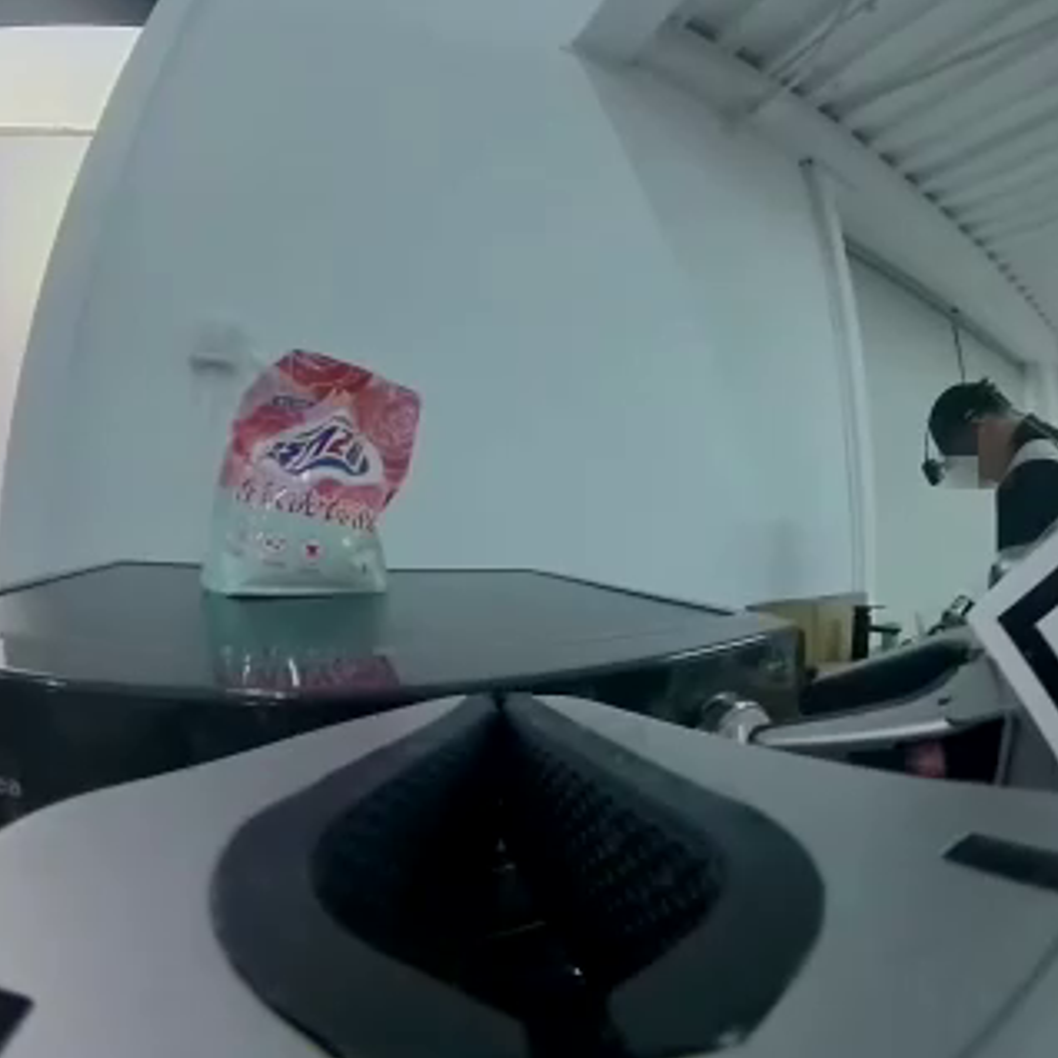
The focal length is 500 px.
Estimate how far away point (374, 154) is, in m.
1.080
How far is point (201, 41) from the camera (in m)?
0.948
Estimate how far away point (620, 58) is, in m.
1.408
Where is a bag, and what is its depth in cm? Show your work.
Location: (317, 450)
Endpoints: (225, 464), (388, 499)
Apparent size = √((388 − 225)² + (499 − 464)²) = 167 px
Physical size ≈ 16.8 cm
Depth = focal length × physical size / apparent size = 500 × 16.8 / 167 = 50.3 cm
